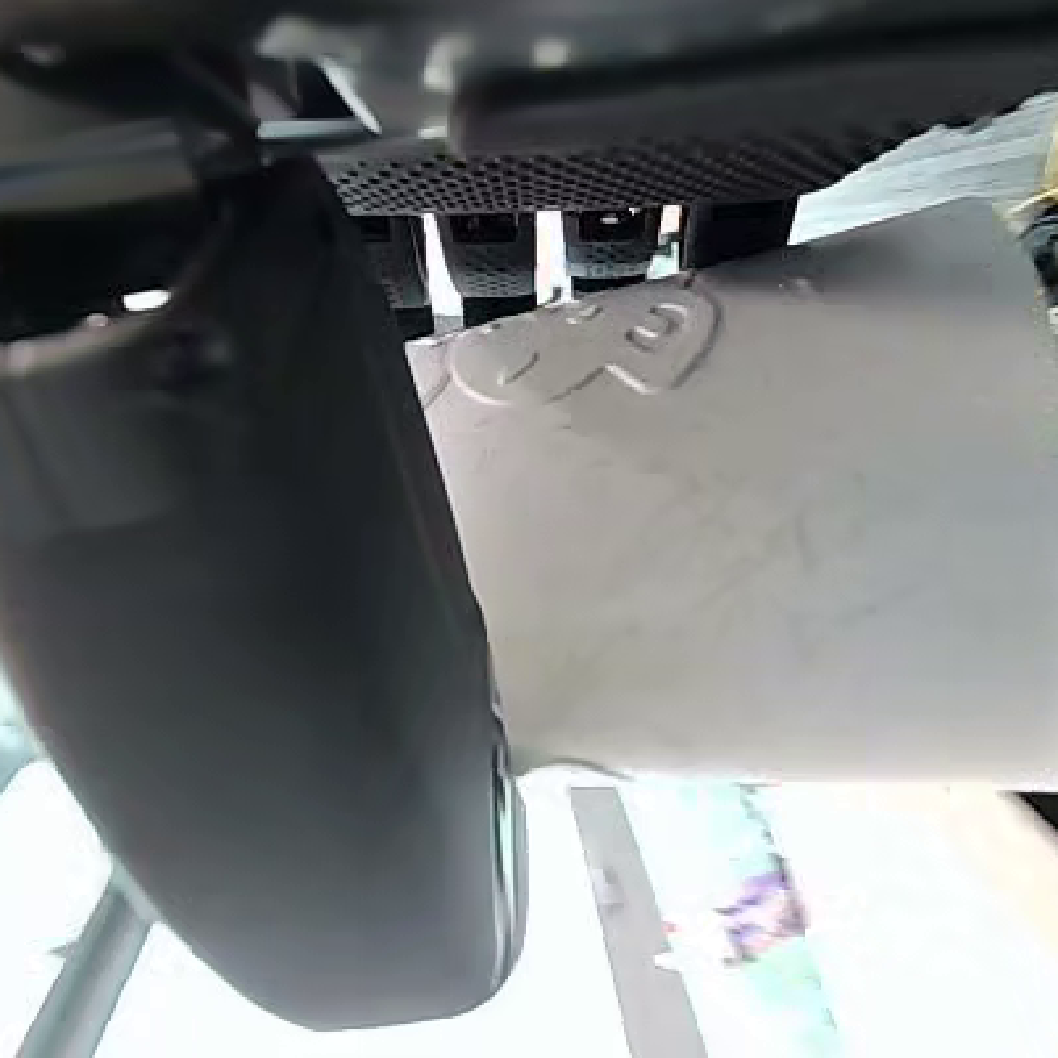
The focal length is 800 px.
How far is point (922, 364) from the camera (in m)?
0.09
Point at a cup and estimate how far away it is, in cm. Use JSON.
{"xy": [790, 540], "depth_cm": 8.5}
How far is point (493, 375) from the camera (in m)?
0.11
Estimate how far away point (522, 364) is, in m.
0.10
